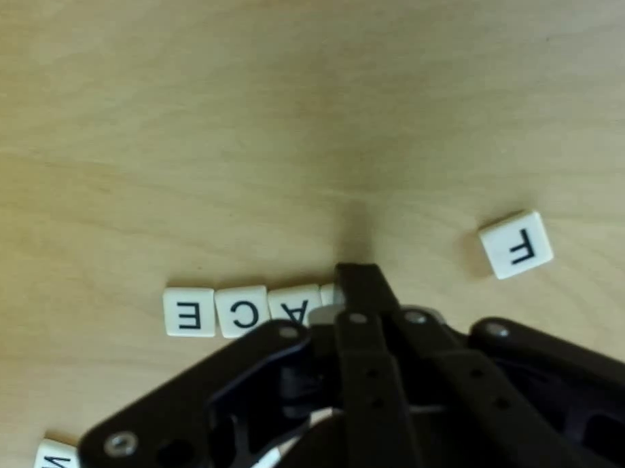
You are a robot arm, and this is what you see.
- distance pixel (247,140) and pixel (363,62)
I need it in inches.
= 1.7
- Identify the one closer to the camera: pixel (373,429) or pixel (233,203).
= pixel (373,429)
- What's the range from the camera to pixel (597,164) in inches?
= 6.5
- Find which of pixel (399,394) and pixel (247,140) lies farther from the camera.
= pixel (247,140)
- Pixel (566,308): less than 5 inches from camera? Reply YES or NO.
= NO.
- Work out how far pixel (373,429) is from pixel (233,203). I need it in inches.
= 4.0
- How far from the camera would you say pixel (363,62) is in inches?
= 5.9
